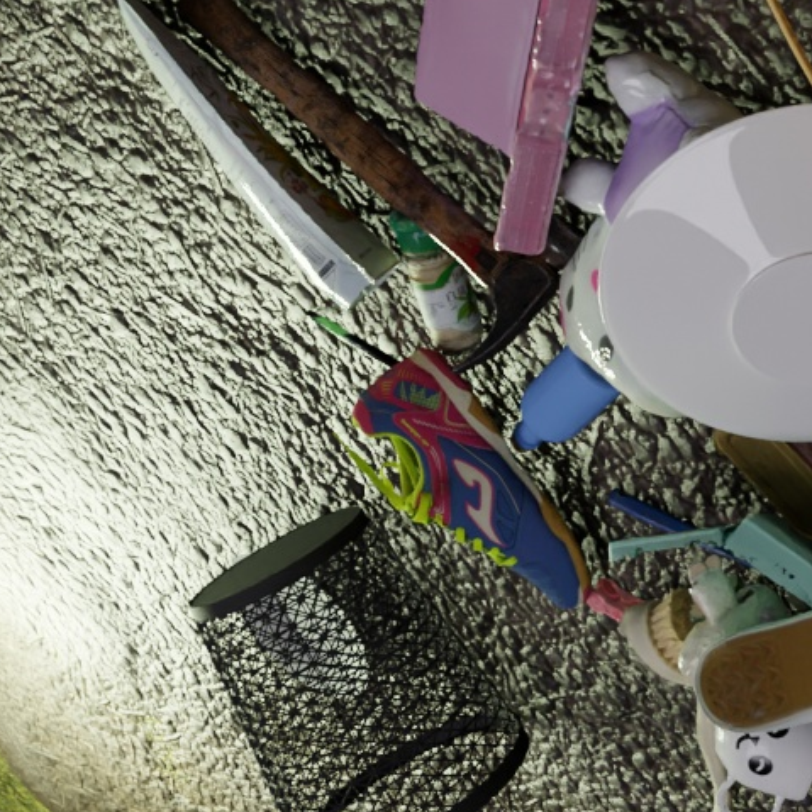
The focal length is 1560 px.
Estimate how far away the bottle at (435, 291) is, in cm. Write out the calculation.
Edges: (395, 211), (452, 353)
Physical size parallel to the image plane ≈ 10.5 cm
Apparent size = √((452 - 395)² + (353 - 211)²) = 153 px
Distance from the camera = focal length · physical size / apparent size = 1560 · 10.5 / 153 = 107.1 cm
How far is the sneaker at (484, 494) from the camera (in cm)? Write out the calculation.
Edges: (374, 381), (569, 609)
Physical size parallel to the image plane ≈ 21.6 cm
Apparent size = √((569 - 374)² + (609 - 381)²) = 300 px
Distance from the camera = focal length · physical size / apparent size = 1560 · 21.6 / 300 = 112.3 cm
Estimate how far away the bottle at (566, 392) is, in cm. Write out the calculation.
Edges: (592, 369), (519, 449)
Physical size parallel to the image plane ≈ 7.4 cm
Apparent size = √((592 - 519)² + (449 - 369)²) = 108 px
Distance from the camera = focal length · physical size / apparent size = 1560 · 7.4 / 108 = 106.9 cm
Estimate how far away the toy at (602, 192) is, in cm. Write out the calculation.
Edges: (668, 62), (606, 382)
Physical size parallel to the image plane ≈ 18.7 cm
Apparent size = √((668 - 606)² + (382 - 62)²) = 326 px
Distance from the camera = focal length · physical size / apparent size = 1560 · 18.7 / 326 = 89.5 cm
